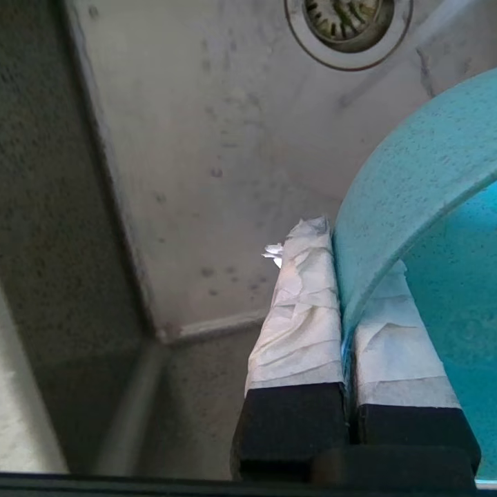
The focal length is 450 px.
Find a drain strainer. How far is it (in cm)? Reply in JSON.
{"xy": [347, 30], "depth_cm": 40.3}
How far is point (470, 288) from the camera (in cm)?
18.6
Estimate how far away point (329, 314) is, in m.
0.101
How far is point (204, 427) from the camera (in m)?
0.331
